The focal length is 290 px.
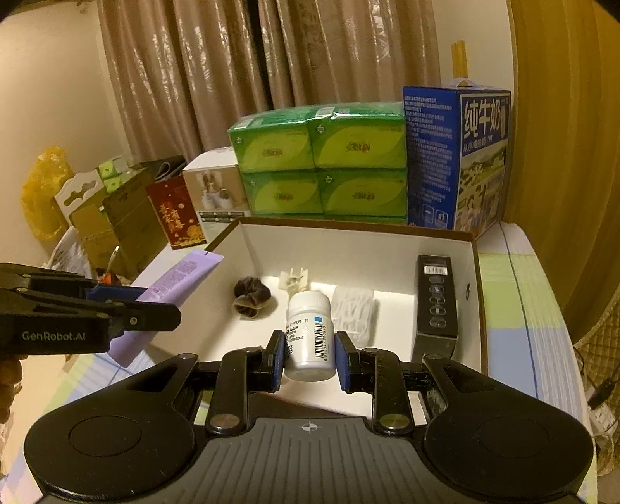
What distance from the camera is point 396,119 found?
0.331 metres

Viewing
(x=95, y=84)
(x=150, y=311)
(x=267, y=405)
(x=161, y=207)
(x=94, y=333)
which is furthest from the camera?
(x=95, y=84)

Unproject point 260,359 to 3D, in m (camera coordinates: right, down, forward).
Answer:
(-0.018, 0.034, 0.102)

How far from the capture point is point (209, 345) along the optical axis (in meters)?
0.390

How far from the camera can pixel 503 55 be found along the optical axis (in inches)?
13.72

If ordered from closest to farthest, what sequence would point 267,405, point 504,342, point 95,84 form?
1. point 267,405
2. point 504,342
3. point 95,84

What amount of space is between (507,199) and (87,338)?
65.5 centimetres

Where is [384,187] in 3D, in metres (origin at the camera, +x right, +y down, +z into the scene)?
(0.111, -0.119, 0.406)

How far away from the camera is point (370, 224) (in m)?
0.361

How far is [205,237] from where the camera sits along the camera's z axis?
58.4cm

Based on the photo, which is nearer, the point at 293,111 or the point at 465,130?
the point at 465,130

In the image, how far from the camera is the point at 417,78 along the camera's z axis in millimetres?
1037

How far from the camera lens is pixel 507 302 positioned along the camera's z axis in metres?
0.360

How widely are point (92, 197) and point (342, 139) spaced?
130.4 centimetres

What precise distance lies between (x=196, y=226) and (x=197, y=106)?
1.097 meters

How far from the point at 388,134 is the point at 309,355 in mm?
329

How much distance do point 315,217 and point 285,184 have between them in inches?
2.91

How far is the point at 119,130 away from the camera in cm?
146.8

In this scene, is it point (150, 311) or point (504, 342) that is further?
point (504, 342)

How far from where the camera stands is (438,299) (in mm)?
291

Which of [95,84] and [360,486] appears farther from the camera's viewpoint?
[95,84]

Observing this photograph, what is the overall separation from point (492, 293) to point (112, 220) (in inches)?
48.89

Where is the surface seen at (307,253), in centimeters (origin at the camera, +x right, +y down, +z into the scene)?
(-0.2, -2.1, 42.8)
